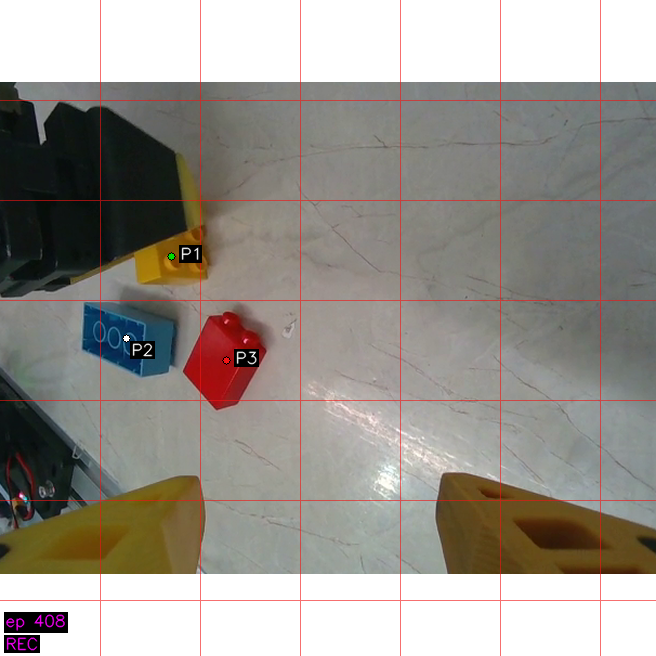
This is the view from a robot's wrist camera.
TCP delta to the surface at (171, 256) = left: 3.0in, up: 0.5in and forward: 5.8in
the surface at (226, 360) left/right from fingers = left: 1.8in
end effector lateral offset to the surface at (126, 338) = left: 4.3in
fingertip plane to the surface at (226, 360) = 4.6in
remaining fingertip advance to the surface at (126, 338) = 6.1in
